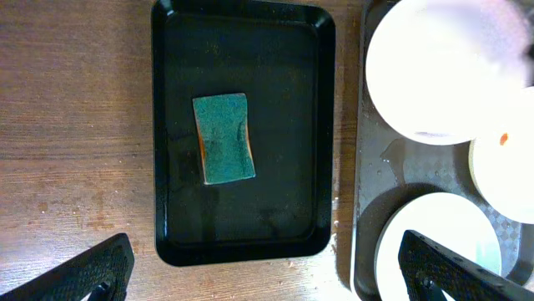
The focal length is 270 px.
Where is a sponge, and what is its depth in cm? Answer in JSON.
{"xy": [224, 138], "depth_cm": 28.7}
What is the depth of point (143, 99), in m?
0.29
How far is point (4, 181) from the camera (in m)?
0.27
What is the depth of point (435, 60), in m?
0.36
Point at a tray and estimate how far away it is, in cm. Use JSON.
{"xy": [160, 125], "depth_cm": 29.4}
